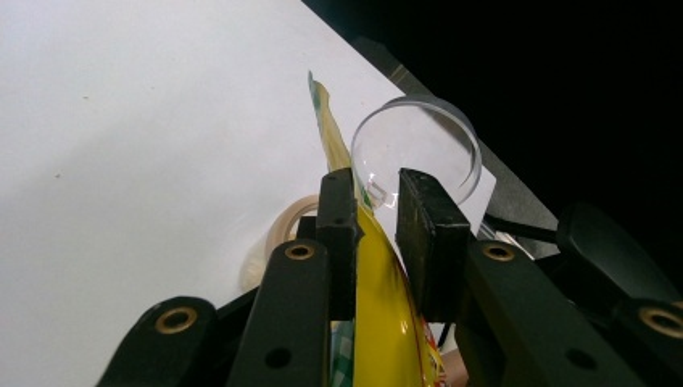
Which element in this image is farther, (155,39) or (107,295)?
(155,39)

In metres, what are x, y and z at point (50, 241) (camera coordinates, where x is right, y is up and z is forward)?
(-0.196, -0.032, 0.234)

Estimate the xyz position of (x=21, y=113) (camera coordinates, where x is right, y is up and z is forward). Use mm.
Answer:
(-236, 59, 256)

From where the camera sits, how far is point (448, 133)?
0.198 m

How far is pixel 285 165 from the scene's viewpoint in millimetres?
341

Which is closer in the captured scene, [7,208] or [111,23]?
[7,208]

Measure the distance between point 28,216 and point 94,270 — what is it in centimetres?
5.5

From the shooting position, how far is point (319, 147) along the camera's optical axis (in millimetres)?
368

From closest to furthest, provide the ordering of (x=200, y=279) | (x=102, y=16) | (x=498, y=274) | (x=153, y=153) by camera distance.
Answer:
1. (x=498, y=274)
2. (x=200, y=279)
3. (x=153, y=153)
4. (x=102, y=16)

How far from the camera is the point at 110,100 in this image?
0.947ft

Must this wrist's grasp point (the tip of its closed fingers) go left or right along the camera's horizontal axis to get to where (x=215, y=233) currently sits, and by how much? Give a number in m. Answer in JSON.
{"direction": "left", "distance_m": 0.113}

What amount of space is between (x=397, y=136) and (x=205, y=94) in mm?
211

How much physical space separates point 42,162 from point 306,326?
290 millimetres

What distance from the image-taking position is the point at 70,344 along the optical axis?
218 mm

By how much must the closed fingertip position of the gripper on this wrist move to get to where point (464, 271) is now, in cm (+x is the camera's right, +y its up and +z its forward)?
(1.7, -1.5, -3.5)

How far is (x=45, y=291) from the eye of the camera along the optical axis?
8.77 inches

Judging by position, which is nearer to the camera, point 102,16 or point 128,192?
point 128,192

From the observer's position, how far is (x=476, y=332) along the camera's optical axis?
7.4 centimetres

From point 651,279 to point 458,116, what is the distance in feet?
1.158

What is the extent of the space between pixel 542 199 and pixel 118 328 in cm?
142.3

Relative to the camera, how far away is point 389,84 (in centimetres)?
45.9

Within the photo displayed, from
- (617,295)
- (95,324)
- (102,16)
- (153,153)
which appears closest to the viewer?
(95,324)

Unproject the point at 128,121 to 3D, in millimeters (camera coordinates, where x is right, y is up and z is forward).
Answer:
(-177, 60, 289)

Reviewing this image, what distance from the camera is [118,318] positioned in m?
0.234

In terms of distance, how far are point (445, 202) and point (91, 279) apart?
0.252 meters

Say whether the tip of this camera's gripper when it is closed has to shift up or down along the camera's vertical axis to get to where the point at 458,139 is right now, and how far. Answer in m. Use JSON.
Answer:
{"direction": "up", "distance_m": 0.033}

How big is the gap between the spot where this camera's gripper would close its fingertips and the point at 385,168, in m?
0.115
